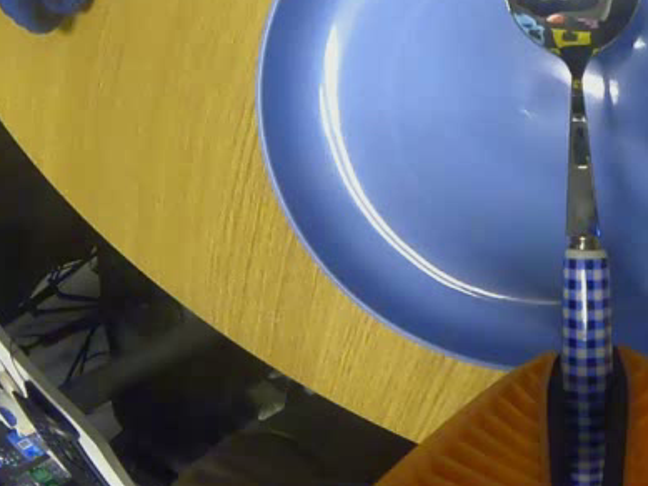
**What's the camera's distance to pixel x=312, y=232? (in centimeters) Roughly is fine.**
22 cm.

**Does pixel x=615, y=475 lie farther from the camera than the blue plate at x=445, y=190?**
No.

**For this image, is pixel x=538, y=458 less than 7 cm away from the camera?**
No.

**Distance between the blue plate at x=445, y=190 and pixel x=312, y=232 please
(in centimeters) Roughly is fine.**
6 cm.

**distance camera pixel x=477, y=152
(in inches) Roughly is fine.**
7 in.

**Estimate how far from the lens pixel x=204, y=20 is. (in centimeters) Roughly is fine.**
26 cm.

